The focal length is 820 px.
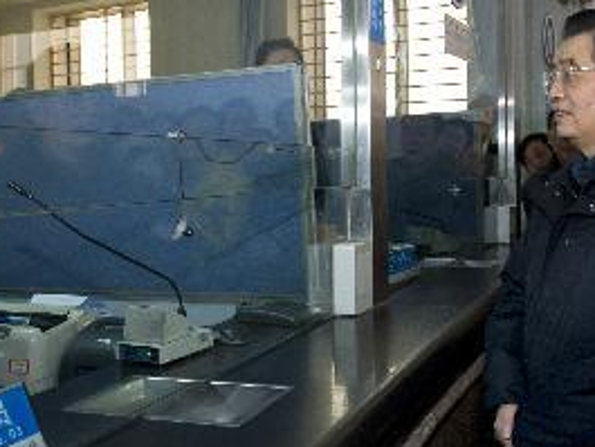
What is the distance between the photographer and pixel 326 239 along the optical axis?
1.91m

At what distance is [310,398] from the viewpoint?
3.89 ft

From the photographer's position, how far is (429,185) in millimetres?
2910

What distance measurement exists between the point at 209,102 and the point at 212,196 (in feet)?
0.66

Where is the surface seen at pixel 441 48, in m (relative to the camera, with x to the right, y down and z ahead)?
(0.51, -0.62, 2.86)

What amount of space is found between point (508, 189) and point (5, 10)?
244 cm

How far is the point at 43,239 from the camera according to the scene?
194 cm

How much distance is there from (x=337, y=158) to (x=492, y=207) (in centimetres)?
147

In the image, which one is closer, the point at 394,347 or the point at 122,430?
the point at 122,430

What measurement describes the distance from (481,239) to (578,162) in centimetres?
180

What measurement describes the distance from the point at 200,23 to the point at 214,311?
0.77 m

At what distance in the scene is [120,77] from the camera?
1.80 m

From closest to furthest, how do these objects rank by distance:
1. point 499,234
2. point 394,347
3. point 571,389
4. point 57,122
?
point 571,389, point 394,347, point 57,122, point 499,234

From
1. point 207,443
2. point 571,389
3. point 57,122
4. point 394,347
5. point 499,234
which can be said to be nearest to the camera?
point 207,443

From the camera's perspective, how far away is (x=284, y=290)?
72.7 inches

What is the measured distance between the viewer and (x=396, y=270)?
91.3 inches

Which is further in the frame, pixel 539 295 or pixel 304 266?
pixel 304 266

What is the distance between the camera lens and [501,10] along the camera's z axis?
10.8 ft

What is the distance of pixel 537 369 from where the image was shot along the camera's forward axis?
4.50ft

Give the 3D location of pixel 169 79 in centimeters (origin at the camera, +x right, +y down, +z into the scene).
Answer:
(-27, -31, 179)

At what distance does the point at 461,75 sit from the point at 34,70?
75.4 inches

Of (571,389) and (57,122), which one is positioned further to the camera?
(57,122)

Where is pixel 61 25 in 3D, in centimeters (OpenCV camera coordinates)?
(-45, -38, 164)
